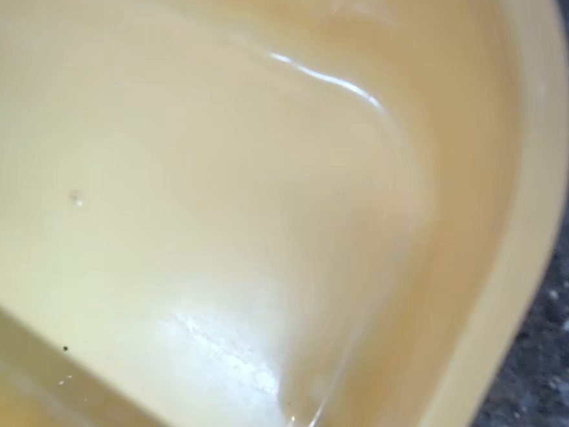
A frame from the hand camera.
<question>Calculate the distance from the spot at pixel (524, 344) to the spot at pixel (96, 351). In centimeters, please. Format: JSON</question>
<answer>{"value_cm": 13.9}</answer>
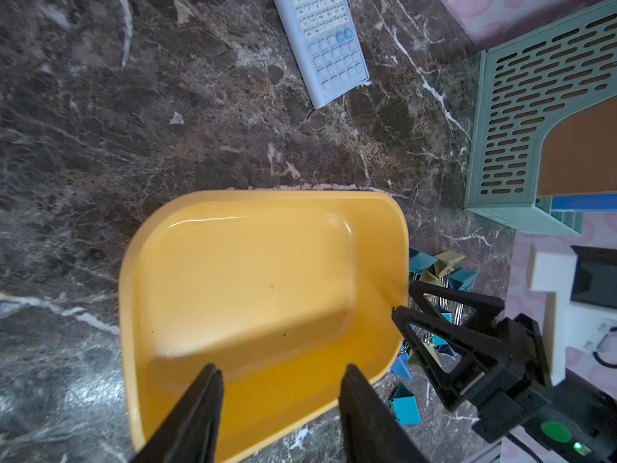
<question>Calculate the distance from the spot at pixel (330, 34) to the spot at pixel (371, 93). In centimeters, please. Format: JSON</question>
<answer>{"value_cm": 8.6}</answer>
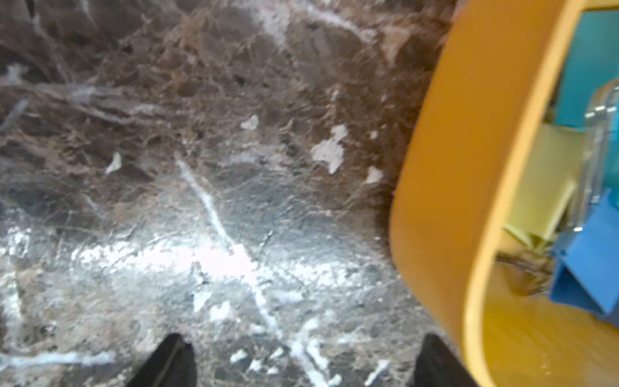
<question>Calculate the distance from the spot at pixel (47, 355) to the spot at pixel (159, 20). In centimeters, please. Format: JSON</question>
<answer>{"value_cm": 11.5}</answer>
